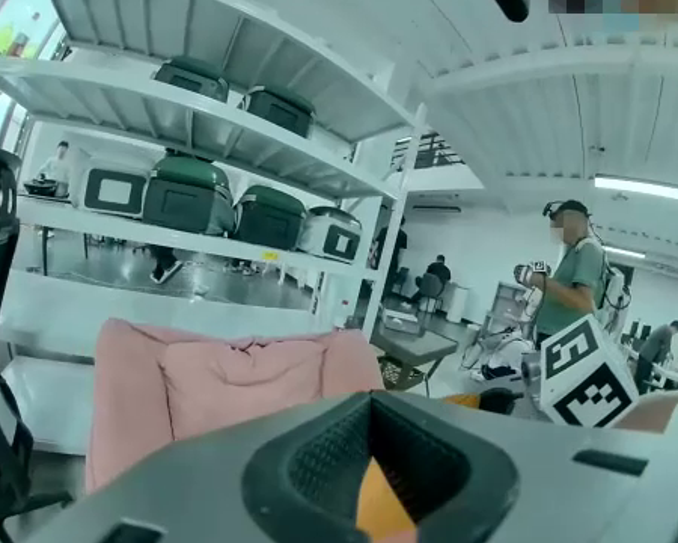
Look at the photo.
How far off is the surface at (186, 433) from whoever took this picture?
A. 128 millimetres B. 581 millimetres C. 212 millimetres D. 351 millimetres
D
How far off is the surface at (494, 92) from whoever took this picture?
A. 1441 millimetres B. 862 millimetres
A
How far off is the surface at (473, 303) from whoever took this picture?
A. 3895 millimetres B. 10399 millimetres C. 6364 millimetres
A
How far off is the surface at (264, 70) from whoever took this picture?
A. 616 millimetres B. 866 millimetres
B
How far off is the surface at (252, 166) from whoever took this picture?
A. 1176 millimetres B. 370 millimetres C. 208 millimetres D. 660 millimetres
A
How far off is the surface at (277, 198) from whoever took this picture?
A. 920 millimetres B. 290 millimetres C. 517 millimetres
A
